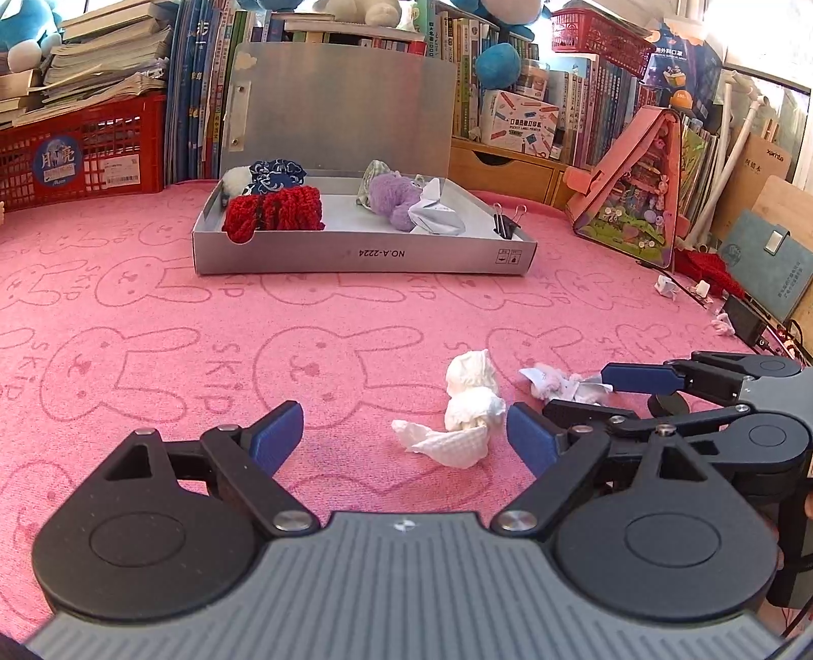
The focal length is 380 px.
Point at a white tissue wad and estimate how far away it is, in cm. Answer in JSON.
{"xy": [458, 450], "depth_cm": 15.2}
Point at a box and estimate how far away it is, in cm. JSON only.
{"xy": [514, 122], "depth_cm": 53.3}
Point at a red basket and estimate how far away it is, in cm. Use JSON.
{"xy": [580, 30], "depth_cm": 49.7}
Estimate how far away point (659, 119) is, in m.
0.40
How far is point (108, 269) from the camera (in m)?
0.24
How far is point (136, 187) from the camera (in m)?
0.41
